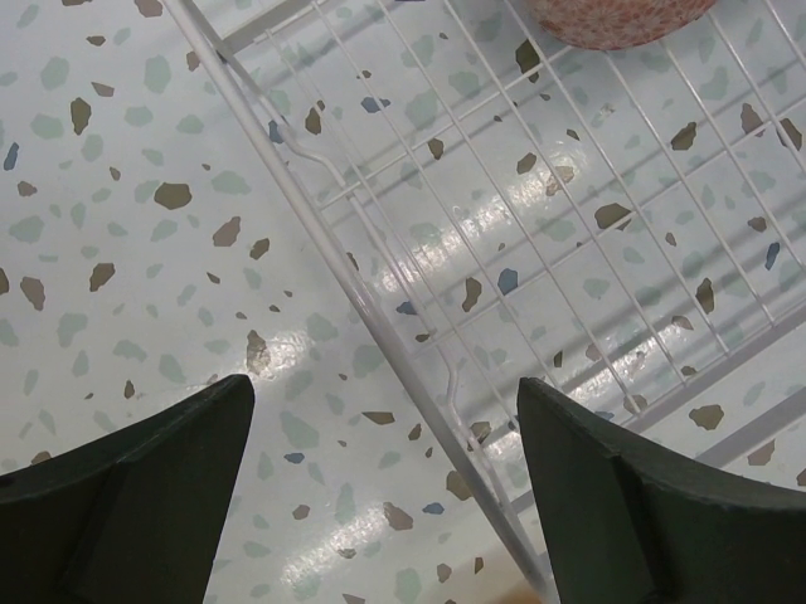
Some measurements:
Sideways adjustment for the dish rack @ (476, 213)?
Answer:
4.7 centimetres to the right to line up with the dish rack @ (476, 213).
How far forward, along the gripper's axis, is the dish rack @ (476, 213) from the tips of the jaws?
Answer:
14.5 centimetres ahead.
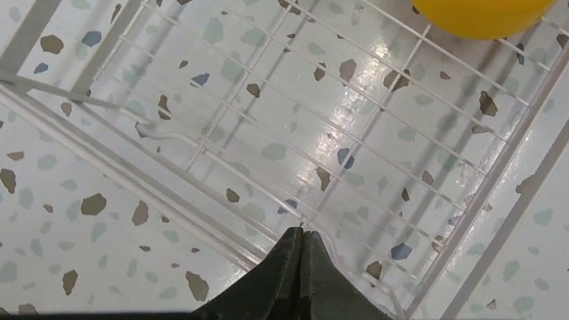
Sideways adjustment for the dish rack @ (265, 89)?
Answer:
3.7 centimetres to the left to line up with the dish rack @ (265, 89).
How far forward, along the gripper's axis, is the dish rack @ (265, 89) from the tips of the jaws?
Answer:
16.9 centimetres ahead.
